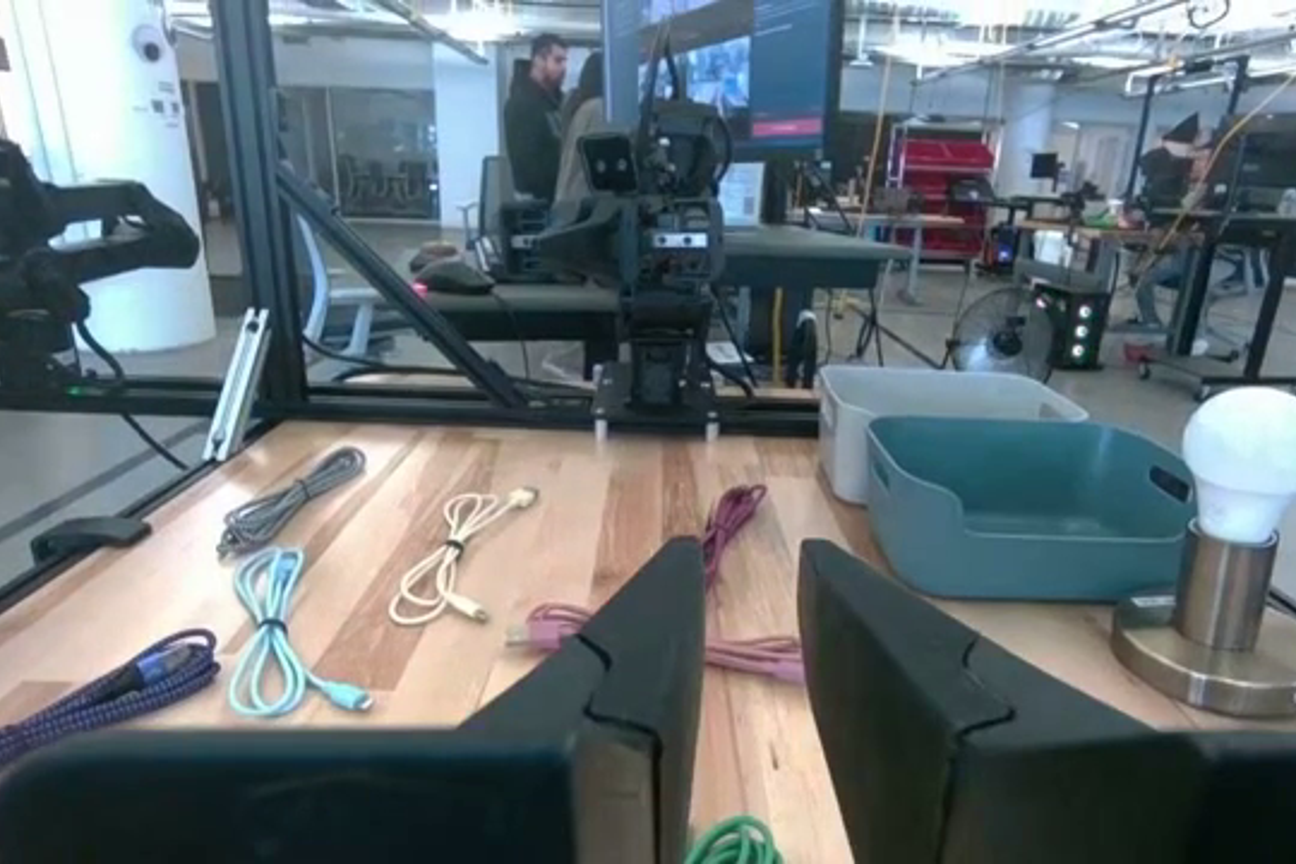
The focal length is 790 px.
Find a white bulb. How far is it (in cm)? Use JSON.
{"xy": [1256, 433], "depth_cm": 37.1}
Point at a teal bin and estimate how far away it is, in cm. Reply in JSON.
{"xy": [1026, 507], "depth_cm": 58.7}
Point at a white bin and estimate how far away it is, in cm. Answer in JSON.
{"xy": [978, 397], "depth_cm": 70.8}
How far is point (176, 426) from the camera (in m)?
0.723
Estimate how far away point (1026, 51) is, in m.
4.505
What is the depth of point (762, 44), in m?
1.010
